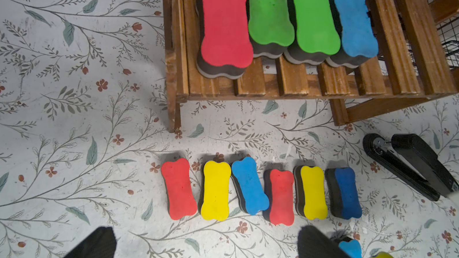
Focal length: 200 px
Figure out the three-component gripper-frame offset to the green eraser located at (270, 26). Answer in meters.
Right: 0.051 m; up: 0.084 m; forward: 0.102 m
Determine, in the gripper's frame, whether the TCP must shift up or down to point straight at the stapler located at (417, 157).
Down
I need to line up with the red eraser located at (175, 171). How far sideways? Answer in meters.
Left: 0.036 m
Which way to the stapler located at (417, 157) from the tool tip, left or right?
Right
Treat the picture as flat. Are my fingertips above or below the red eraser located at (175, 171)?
Below
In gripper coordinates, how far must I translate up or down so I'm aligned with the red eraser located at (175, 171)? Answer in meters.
Down: 0.077 m
